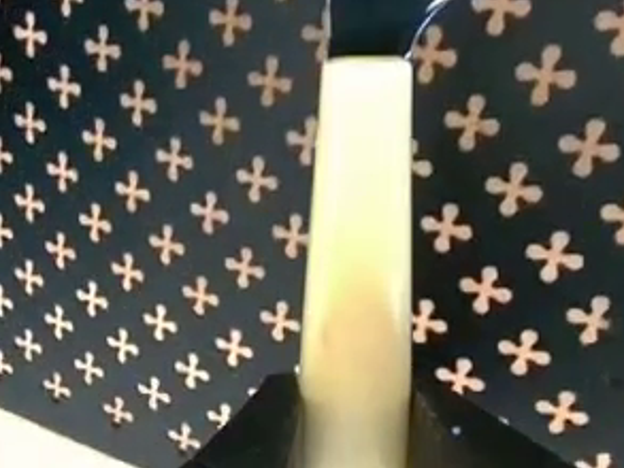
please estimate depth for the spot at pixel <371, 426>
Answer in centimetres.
9.9 cm, roughly.
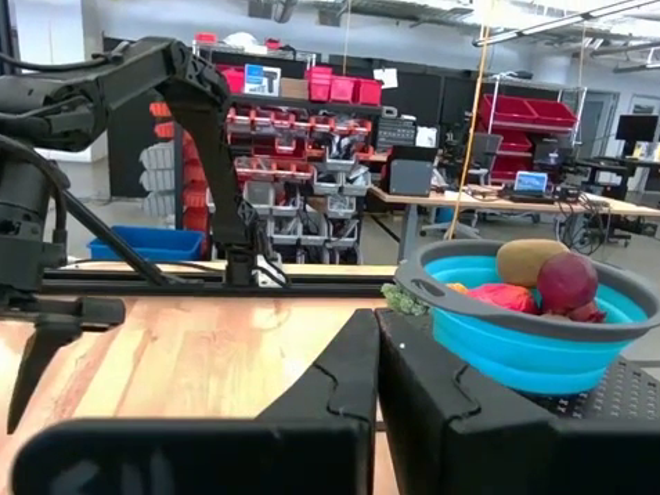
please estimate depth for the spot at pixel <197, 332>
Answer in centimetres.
67.6 cm, roughly.
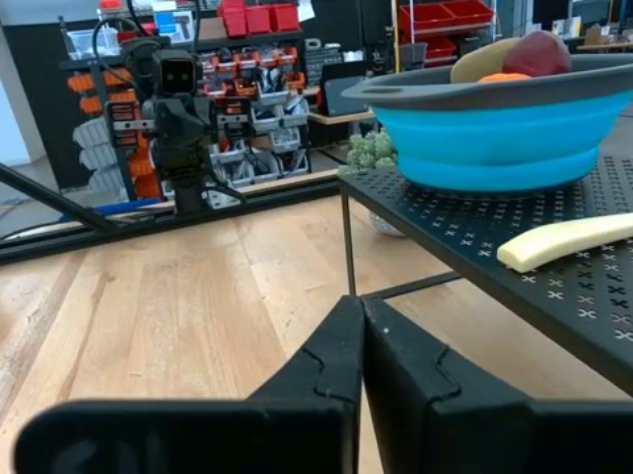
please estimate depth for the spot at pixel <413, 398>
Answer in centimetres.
6.3 cm, roughly.
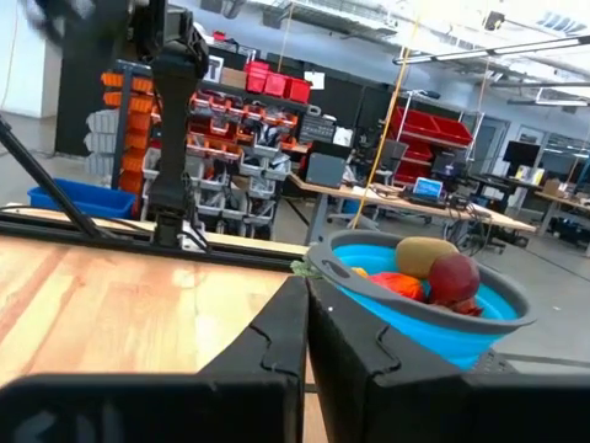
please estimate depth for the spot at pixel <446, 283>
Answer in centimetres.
38.5 cm, roughly.
